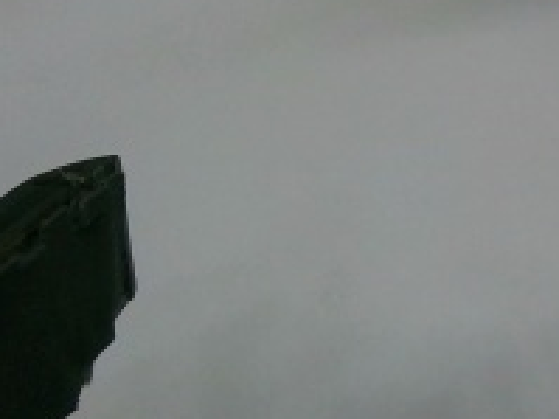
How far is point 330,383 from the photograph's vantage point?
6.77 inches

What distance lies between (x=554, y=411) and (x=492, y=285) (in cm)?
4.2

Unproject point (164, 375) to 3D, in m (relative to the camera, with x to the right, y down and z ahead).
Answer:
(-0.031, 0.046, 0.179)

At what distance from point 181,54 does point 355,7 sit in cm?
9.4

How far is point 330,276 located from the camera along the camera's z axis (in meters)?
0.20

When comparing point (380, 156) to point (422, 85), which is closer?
point (380, 156)

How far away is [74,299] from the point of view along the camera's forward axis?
0.08m

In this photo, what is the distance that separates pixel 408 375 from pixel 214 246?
0.08m

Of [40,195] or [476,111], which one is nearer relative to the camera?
[40,195]

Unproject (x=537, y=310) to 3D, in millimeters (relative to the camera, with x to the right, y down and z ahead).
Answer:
(79, 31, 180)

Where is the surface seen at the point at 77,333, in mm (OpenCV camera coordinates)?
(-25, 16, 83)

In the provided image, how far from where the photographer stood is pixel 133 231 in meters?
0.22

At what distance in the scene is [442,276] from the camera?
0.19 metres

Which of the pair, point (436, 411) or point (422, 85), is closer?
point (436, 411)

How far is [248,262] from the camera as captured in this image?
0.20 metres

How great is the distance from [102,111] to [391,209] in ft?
0.43

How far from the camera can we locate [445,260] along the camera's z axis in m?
0.20

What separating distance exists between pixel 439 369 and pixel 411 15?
19.7 centimetres

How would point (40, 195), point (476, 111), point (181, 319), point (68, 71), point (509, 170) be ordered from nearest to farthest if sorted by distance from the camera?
point (40, 195) < point (181, 319) < point (509, 170) < point (476, 111) < point (68, 71)

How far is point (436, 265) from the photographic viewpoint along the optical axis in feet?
0.64

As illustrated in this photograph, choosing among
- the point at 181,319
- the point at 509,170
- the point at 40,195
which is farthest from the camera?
the point at 509,170

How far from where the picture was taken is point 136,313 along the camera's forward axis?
19.4 centimetres

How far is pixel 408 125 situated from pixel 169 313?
0.390 feet
